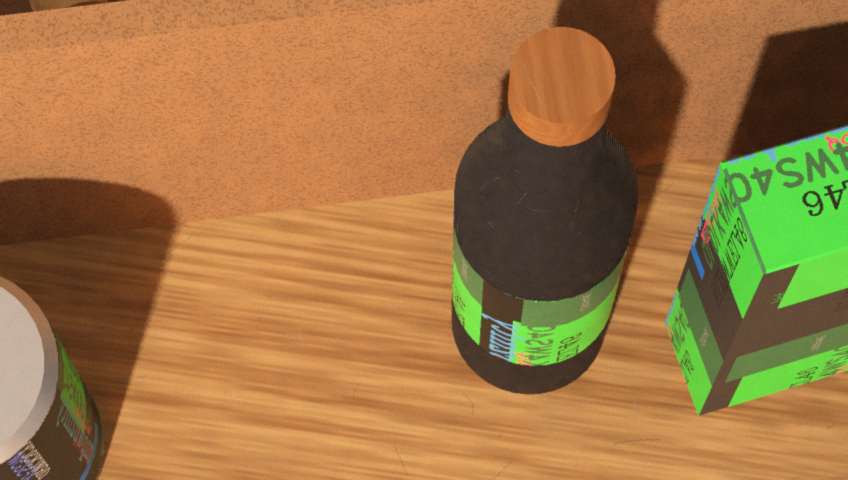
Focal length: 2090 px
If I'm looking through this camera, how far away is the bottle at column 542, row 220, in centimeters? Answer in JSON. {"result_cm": 64.9}
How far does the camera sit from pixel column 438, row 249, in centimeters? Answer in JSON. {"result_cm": 82.1}
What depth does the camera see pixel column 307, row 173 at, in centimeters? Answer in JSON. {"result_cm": 79.4}
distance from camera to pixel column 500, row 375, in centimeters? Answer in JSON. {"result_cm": 78.5}
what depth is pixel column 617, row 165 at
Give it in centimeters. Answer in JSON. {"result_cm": 65.8}
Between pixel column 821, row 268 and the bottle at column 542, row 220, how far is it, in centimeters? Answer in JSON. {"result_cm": 8.9}
